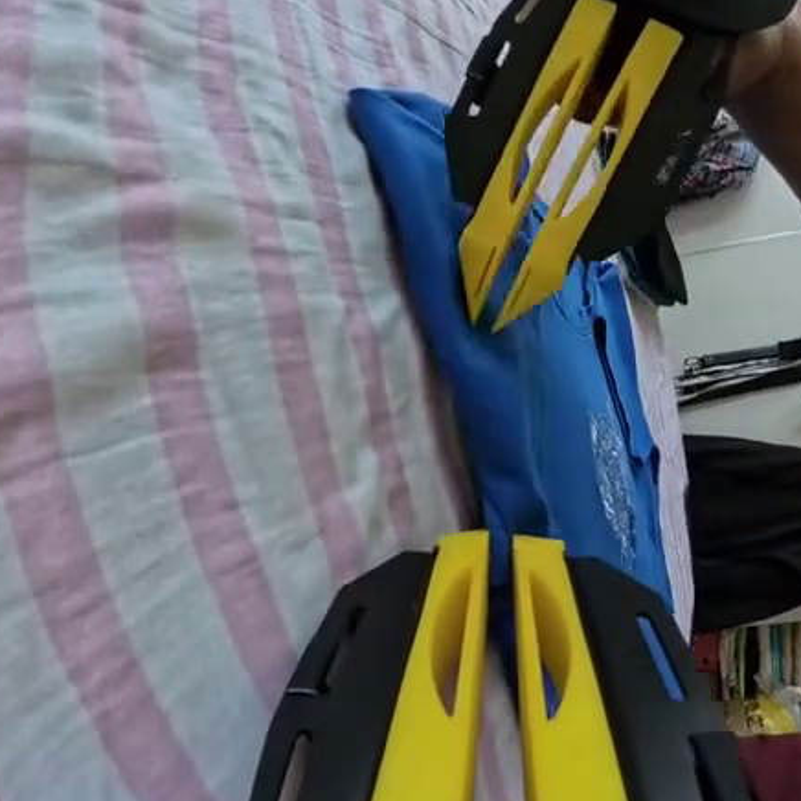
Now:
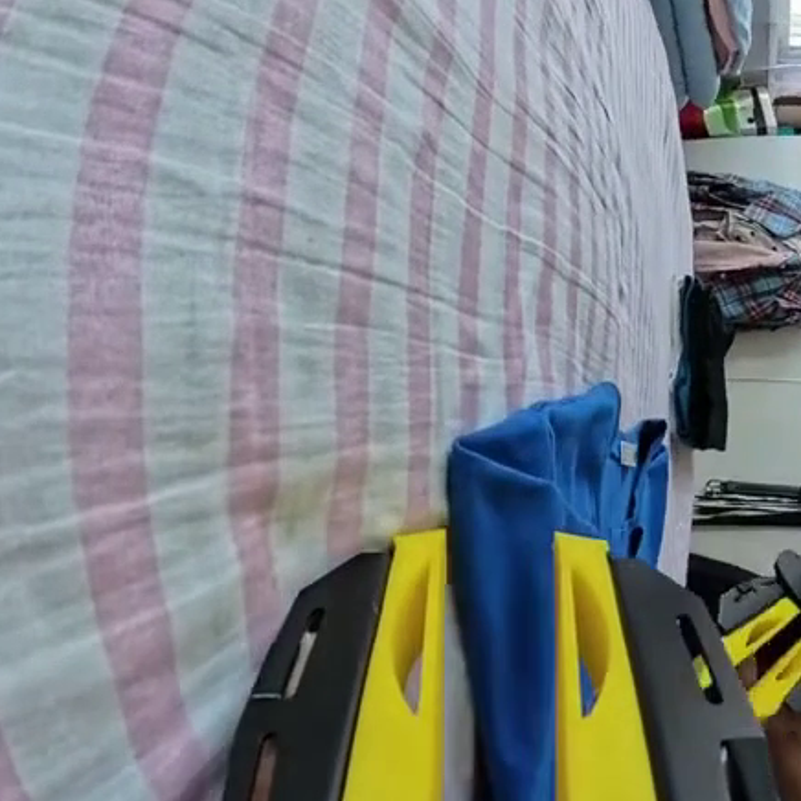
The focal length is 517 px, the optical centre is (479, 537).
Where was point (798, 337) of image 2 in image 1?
[737, 197]
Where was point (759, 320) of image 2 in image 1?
[694, 189]
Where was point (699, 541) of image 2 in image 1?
[690, 421]
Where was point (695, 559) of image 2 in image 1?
[690, 440]
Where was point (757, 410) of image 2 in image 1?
[714, 279]
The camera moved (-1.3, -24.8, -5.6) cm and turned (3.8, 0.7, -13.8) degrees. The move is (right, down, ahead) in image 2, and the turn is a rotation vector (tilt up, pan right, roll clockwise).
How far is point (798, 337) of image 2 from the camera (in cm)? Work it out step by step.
Same point in image 1: (737, 197)
Lens distortion: too large to triangulate
Estimated depth ≈ 308.3 cm
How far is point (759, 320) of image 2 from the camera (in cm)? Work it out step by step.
Same point in image 1: (694, 189)
Lens distortion: too large to triangulate
Estimated depth ≈ 297.6 cm
